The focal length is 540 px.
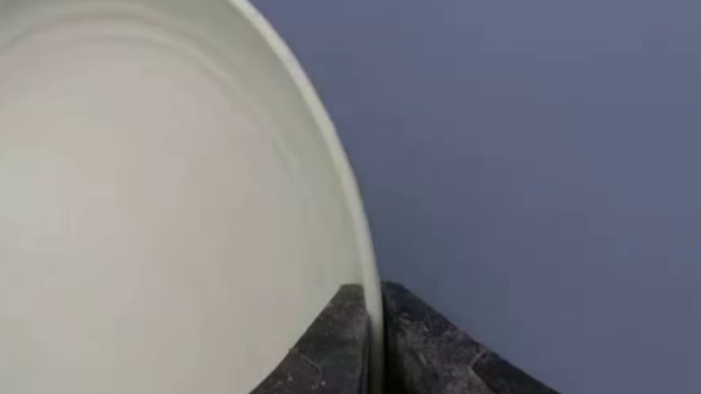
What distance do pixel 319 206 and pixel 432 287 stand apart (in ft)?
0.285

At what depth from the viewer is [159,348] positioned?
0.464 feet

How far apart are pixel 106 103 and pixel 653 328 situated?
6.88 inches

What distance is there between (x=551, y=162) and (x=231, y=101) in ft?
0.388

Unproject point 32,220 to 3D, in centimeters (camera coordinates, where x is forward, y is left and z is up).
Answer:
(15.5, 9.5, -0.7)

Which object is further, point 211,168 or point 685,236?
point 685,236

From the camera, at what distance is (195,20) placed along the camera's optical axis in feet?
0.413

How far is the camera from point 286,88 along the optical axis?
0.373 ft

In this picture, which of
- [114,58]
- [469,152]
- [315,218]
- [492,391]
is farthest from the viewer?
[469,152]

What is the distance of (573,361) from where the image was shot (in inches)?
6.64

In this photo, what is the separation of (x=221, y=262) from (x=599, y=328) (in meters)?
0.120

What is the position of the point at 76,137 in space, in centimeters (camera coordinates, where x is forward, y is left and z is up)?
(14.9, 7.8, 1.7)

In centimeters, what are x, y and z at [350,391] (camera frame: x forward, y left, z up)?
(6.2, 0.0, -2.3)

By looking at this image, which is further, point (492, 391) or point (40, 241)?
point (40, 241)

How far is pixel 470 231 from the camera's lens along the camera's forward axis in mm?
192

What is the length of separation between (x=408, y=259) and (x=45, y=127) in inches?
4.94

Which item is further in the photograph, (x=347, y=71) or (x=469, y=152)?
(x=347, y=71)

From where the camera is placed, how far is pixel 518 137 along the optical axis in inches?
7.79

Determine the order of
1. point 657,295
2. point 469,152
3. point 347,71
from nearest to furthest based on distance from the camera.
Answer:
1. point 657,295
2. point 469,152
3. point 347,71

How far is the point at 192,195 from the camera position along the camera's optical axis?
135 mm

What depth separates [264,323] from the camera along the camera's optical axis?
0.416 feet

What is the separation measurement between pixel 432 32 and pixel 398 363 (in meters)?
0.173

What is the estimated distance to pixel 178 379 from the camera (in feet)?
0.456
